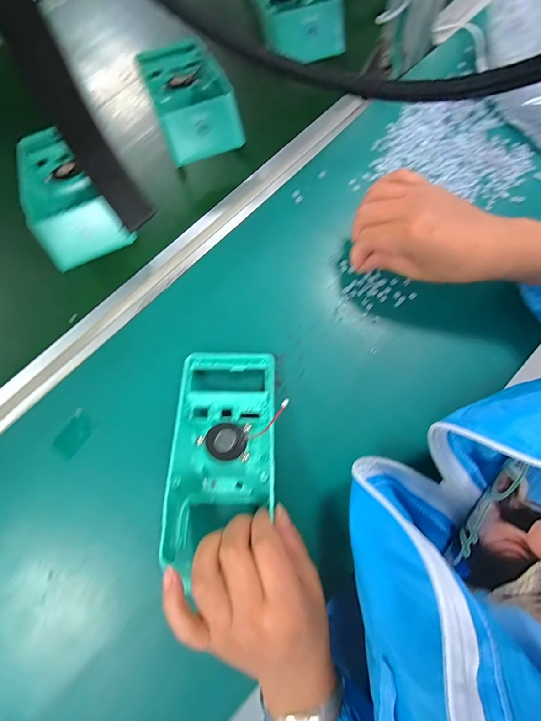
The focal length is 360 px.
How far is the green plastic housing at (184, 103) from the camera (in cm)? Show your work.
Edges: (173, 44), (217, 156)
Actual size ≈ 13.3 cm
Apparent size = √((217 - 173)² + (156 - 44)²) = 120 px
Depth = focal length · actual size / apparent size = 360 · 13.3 / 120 = 39.9 cm
